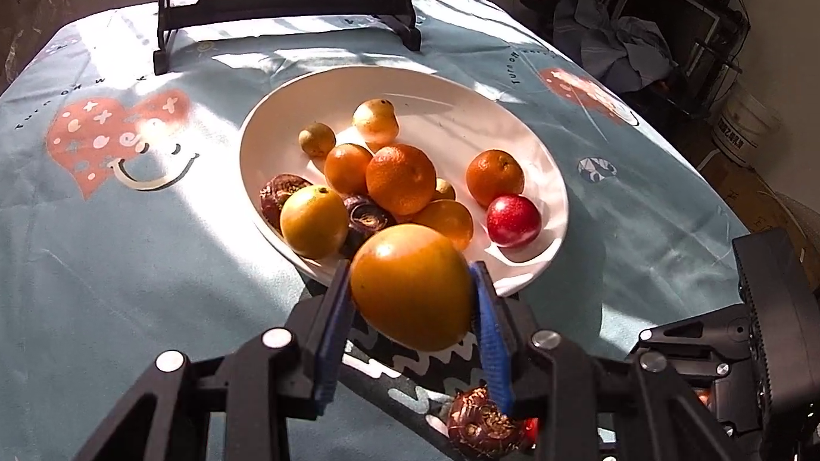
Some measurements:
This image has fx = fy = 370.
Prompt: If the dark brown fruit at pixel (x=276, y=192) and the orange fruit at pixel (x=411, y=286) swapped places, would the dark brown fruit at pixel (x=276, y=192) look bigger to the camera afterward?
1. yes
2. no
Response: 1. yes

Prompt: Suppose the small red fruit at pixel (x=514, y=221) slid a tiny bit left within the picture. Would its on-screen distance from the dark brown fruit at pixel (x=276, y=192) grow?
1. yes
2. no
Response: 2. no

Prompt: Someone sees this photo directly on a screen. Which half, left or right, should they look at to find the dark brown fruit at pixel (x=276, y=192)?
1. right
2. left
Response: 2. left

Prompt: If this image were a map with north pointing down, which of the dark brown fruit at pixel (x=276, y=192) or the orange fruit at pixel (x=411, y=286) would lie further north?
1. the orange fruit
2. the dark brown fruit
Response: 1. the orange fruit

